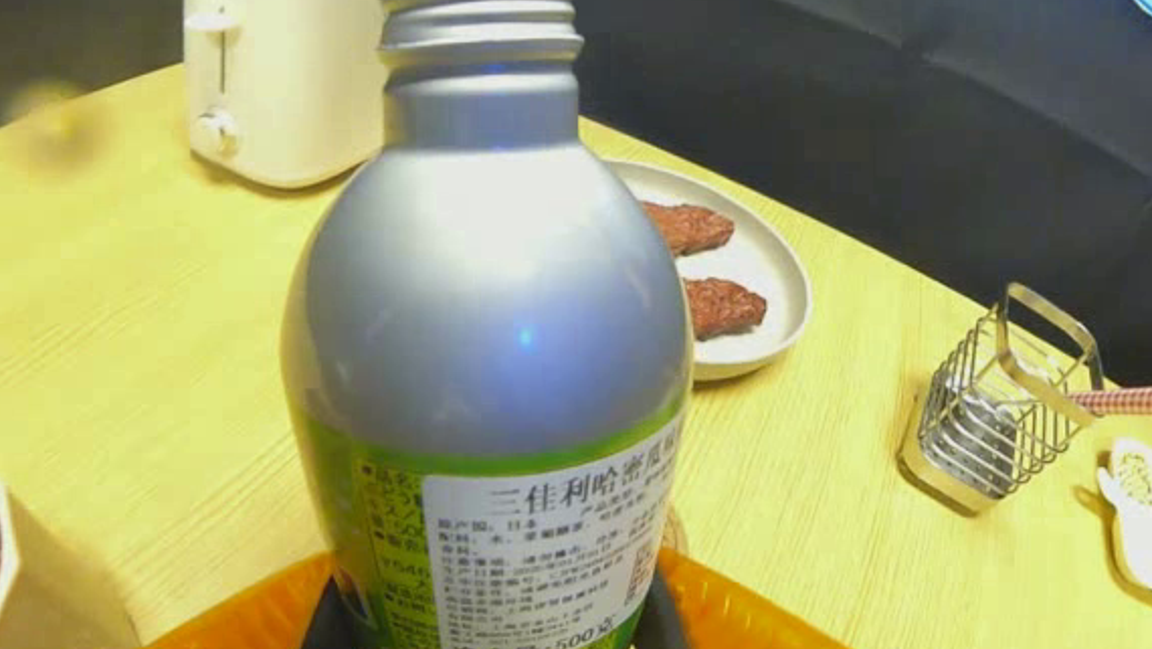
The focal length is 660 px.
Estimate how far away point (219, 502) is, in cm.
23.7
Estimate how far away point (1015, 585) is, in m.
0.223
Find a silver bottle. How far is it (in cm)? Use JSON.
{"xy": [486, 318], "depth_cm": 7.6}
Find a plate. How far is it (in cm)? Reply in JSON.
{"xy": [754, 261], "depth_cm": 39.2}
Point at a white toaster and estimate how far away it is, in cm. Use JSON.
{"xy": [279, 5], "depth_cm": 32.3}
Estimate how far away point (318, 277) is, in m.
0.084
